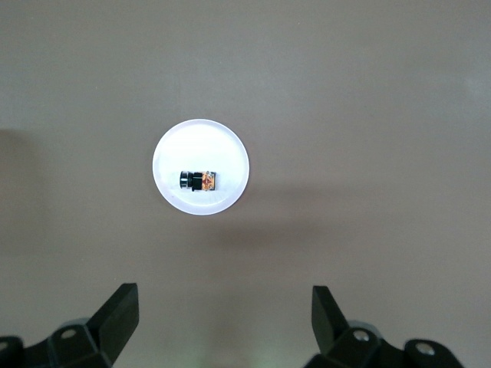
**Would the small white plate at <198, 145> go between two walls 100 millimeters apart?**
no

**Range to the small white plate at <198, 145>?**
approximately 57.7 centimeters

